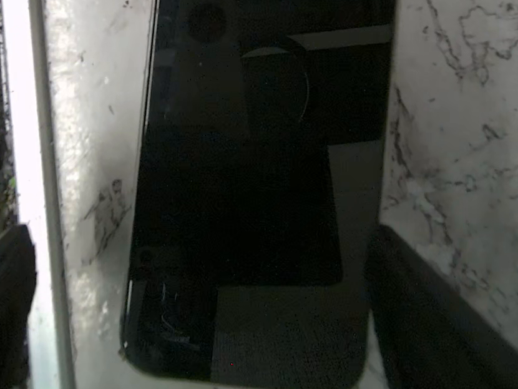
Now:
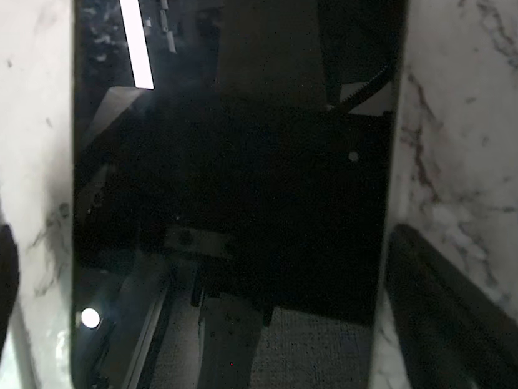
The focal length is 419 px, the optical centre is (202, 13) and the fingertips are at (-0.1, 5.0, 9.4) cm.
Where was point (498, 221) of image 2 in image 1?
[452, 192]
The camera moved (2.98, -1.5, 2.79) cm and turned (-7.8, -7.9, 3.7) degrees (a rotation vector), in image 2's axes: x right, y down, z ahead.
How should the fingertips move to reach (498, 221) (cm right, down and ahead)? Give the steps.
Match in image 1: (452, 192)
Lens distortion: small
With the camera's turn undone = (452, 192) rotated by (7.8, 7.9, -3.7) degrees = (533, 123)
Disparity in y = 123 − 221 = -98 px
Pixels from centre = 123 − 13 = 110 px
Depth = (focal length × move down − pixels from centre × move ahead) / disparity = (419 × (-1.5) − 110 × 2.79) / (-98) = (-628.5 − 306.9) / (-98) = -935.4 / (-98) = 9.5 cm
Right of the camera ≈ 6.8 cm
Down from the camera ≈ 4.5 cm
From the fingertips = (right, down, depth) − fingertips = (6.8, 4.5, 9.5) − (-0.1, 5.0, 9.4) = (6.9, -0.5, 0.1) cm
Between the fingers? no
